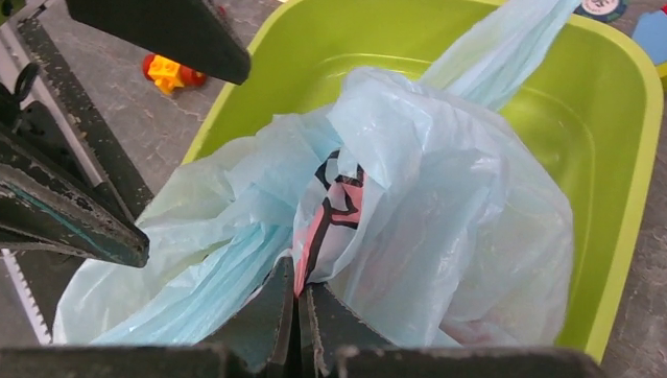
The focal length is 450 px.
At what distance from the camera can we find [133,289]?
0.174 meters

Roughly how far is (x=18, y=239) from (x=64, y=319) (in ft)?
0.237

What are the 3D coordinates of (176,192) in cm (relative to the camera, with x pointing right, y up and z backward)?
(-6.8, -0.2, -19.2)

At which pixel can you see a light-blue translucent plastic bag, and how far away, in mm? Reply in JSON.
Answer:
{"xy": [447, 203], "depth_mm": 149}

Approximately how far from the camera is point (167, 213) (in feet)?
0.620

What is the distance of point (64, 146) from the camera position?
0.451 m

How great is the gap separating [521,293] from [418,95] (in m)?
0.082

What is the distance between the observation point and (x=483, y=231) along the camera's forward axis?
0.164 metres

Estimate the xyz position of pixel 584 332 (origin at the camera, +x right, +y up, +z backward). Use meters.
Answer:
(0.132, -0.076, -0.242)

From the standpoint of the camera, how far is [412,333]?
13.9 cm

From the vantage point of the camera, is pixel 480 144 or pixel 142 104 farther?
pixel 142 104

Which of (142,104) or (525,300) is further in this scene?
(142,104)

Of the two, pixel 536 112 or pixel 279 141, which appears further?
pixel 536 112

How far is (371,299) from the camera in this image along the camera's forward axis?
0.461 feet

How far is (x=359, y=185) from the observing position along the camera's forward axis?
0.434 feet

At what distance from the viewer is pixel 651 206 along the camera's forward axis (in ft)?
1.079

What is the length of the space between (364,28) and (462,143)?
258 millimetres

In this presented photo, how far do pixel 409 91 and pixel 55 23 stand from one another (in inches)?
22.00

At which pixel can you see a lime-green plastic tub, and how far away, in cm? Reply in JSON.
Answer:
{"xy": [618, 118], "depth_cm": 30.1}
